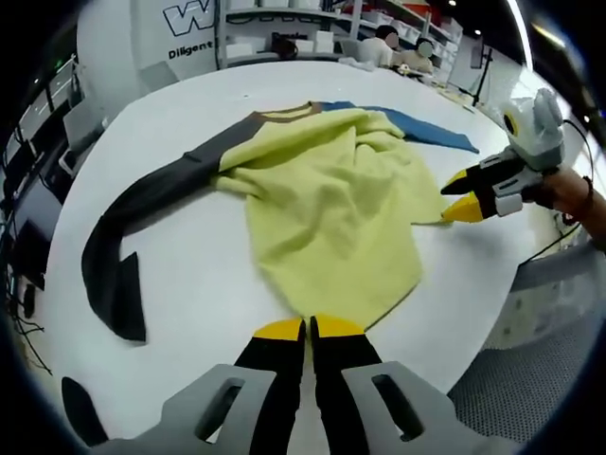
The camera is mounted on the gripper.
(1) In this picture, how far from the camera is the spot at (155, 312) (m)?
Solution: 0.120 metres
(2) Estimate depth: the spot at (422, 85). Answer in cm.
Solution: 87.4 centimetres
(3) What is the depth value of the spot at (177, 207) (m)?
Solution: 0.184 metres
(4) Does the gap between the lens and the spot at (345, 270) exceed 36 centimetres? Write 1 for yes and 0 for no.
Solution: 0
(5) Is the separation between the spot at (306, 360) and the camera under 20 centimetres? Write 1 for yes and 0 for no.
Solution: 1
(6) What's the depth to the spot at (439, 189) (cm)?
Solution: 23.3 centimetres
